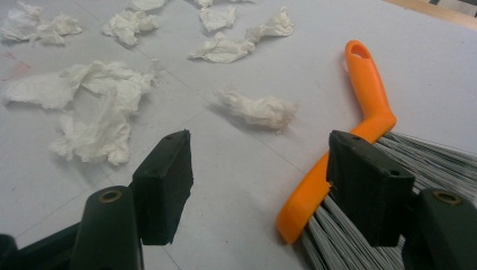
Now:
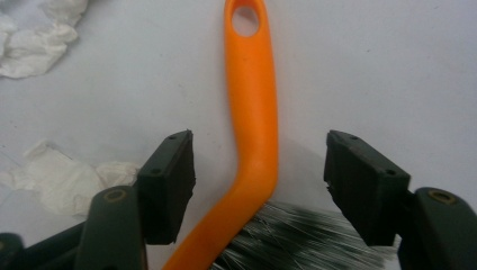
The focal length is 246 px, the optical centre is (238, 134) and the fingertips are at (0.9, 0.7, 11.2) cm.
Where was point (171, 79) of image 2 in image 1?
[310, 77]
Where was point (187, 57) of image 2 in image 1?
[319, 70]
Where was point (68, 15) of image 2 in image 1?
[255, 38]
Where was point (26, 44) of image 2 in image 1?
[229, 45]
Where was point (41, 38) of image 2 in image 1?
[237, 45]
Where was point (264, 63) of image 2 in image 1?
[374, 72]
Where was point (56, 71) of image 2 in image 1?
[236, 63]
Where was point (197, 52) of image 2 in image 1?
[325, 69]
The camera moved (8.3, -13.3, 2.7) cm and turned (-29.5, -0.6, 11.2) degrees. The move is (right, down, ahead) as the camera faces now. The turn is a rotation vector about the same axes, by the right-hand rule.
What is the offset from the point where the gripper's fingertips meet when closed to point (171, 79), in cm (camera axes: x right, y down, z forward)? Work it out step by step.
Same point in image 1: (310, 77)
Lens distortion: small
With the camera's turn undone = (310, 77) rotated by (29.5, 0.6, -11.2) degrees = (306, -112)
Parallax in y = -112 - 79 = -191 px
Pixels from centre = -112 - 134 = -246 px
Depth = (focal length * move down - pixels from centre * move ahead) / parallax = (246 * (-13.3) - (-246) * 2.7) / (-191) = (-3271.8 - (-664.2)) / (-191) = -2607.6 / (-191) = 13.7 cm
Right of the camera = (x - centre x) * depth / focal length = (171 - 238) * 13.7 / 246 = -3.7 cm
Down from the camera = (y - centre y) * depth / focal length = (79 - 134) * 13.7 / 246 = -3.1 cm
From the fingertips = (right, down, depth) - fingertips = (-3.7, -3.1, 13.7) - (0.9, 0.7, 11.2) = (-4.6, -3.8, 2.5) cm
Would the fingertips close on that exact spot? no
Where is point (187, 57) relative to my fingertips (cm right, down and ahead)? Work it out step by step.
Same point in image 1: (319, 70)
Lens distortion: small
With the camera's turn undone = (319, 70) rotated by (29.5, 0.6, -11.2) degrees = (318, -128)
Parallax in y = -128 - 57 = -185 px
Pixels from centre = -128 - 134 = -262 px
Depth = (focal length * move down - pixels from centre * move ahead) / parallax = (246 * (-13.3) - (-262) * 2.7) / (-185) = (-3271.8 - (-707.4)) / (-185) = -2564.4 / (-185) = 13.9 cm
Right of the camera = (x - centre x) * depth / focal length = (187 - 238) * 13.9 / 246 = -2.9 cm
Down from the camera = (y - centre y) * depth / focal length = (57 - 134) * 13.9 / 246 = -4.4 cm
From the fingertips = (right, down, depth) - fingertips = (-2.9, -4.4, 13.9) - (0.9, 0.7, 11.2) = (-3.8, -5.1, 2.7) cm
Would the fingertips close on that exact spot? no
